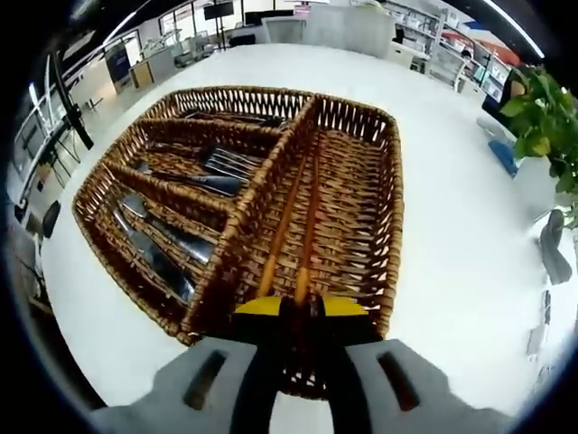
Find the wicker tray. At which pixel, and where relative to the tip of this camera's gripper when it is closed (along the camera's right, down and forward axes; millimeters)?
[379, 172], offset (74, -96, 59)

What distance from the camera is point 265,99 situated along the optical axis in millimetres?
216

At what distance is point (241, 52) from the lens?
1.756ft

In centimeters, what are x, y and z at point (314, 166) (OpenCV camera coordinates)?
(1.5, -4.5, 18.9)

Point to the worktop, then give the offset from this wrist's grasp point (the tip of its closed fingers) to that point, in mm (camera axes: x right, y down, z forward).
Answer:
[452,226], offset (175, -36, 50)

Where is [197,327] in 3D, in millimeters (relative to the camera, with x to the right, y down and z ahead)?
(-58, 67, 82)

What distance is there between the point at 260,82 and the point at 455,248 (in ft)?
1.44

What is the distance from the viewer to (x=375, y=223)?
0.16 m

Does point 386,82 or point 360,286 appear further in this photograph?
point 386,82

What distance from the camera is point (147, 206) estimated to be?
160mm

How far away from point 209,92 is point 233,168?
154 millimetres

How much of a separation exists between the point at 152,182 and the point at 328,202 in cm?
16.4

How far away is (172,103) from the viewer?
9.36 inches

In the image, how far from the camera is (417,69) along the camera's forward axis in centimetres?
176.4

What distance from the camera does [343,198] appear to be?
173 millimetres

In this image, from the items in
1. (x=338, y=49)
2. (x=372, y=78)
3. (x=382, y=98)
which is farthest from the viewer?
(x=338, y=49)

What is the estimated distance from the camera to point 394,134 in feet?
0.54

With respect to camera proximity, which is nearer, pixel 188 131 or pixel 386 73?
pixel 188 131

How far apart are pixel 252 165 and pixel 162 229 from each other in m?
0.11
